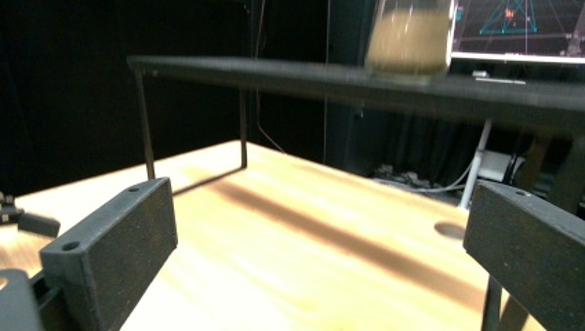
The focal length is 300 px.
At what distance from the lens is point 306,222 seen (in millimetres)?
373

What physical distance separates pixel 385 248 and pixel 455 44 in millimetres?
1512

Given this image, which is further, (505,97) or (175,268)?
(175,268)

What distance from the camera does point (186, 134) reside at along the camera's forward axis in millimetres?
1364

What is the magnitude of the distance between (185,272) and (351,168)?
138.5 cm

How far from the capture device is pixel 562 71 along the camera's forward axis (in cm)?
130.6

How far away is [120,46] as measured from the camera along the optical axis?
106.8 centimetres

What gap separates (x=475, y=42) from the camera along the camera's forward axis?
1421mm

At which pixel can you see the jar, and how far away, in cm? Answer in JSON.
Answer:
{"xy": [411, 36], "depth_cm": 20.9}

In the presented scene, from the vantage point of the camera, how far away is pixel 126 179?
0.46 m

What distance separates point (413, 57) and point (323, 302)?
21.0 centimetres

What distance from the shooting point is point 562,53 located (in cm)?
126.0

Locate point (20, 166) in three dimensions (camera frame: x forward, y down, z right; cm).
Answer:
(95.5, -0.1, -87.2)

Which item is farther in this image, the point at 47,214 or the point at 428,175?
the point at 428,175

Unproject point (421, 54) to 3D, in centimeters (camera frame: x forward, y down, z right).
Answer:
(21.1, -7.9, 9.2)

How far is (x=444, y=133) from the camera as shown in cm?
168.9

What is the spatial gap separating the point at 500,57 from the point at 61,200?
5.557ft

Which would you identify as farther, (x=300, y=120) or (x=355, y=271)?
(x=300, y=120)
